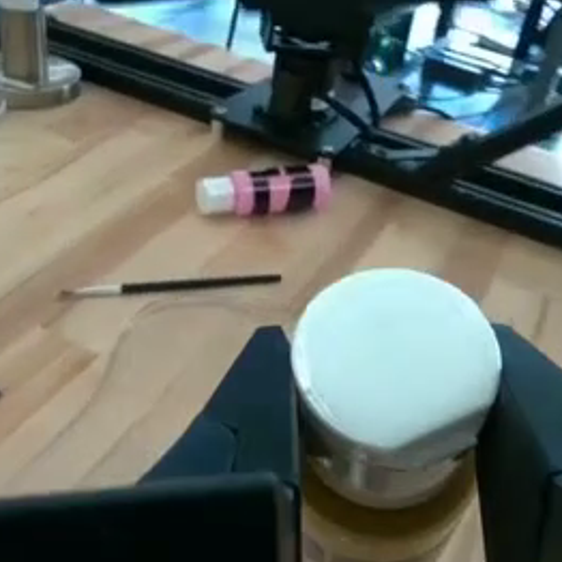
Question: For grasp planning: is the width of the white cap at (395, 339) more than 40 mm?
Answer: no

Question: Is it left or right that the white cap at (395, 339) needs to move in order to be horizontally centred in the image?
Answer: left

